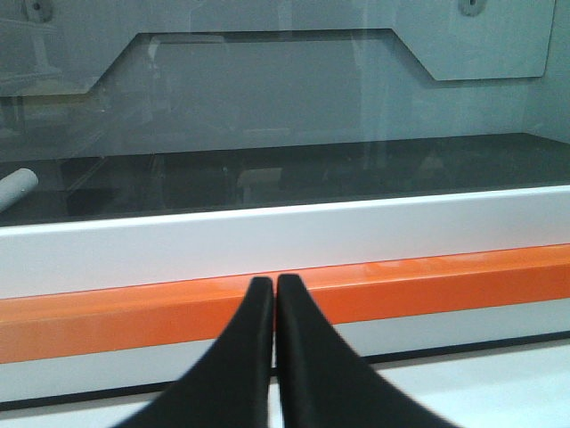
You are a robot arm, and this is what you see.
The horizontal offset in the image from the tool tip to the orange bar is 106 millimetres left.
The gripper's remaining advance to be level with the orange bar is 73 millimetres.
